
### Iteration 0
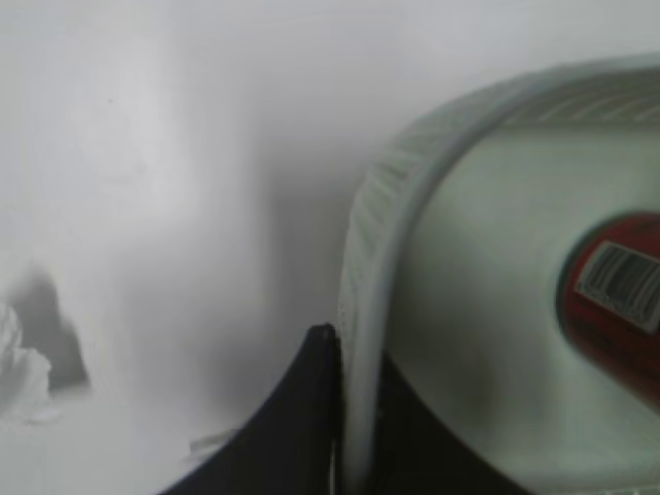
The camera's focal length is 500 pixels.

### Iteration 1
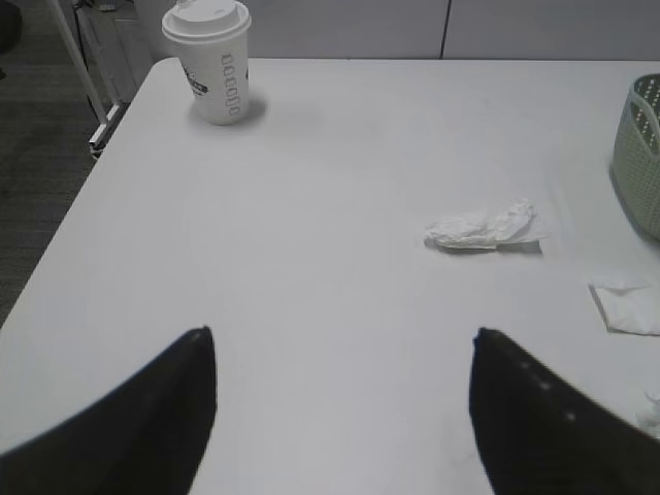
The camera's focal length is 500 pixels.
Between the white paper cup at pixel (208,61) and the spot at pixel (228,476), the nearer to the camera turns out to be the spot at pixel (228,476).
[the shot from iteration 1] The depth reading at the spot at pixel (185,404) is 4 in.
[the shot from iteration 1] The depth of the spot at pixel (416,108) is 24 in.
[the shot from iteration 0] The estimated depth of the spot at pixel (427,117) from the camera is 7 in.
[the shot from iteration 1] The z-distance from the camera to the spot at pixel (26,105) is 73 in.
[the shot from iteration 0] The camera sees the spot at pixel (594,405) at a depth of 7 in.
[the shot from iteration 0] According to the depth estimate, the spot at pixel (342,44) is 7 in from the camera.
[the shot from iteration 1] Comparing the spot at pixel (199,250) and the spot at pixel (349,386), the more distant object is the spot at pixel (199,250).
